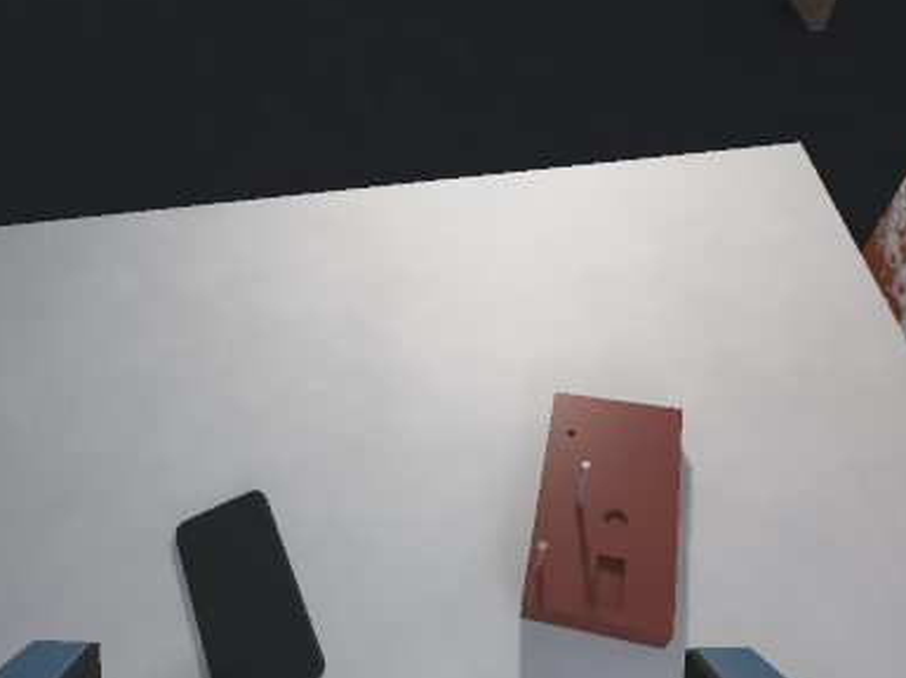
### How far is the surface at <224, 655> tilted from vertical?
90 degrees

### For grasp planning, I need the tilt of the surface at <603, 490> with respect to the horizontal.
0 degrees

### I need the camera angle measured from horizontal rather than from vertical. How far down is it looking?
51 degrees

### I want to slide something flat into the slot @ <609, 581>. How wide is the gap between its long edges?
0.02 m

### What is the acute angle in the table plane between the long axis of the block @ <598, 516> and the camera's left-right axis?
78 degrees

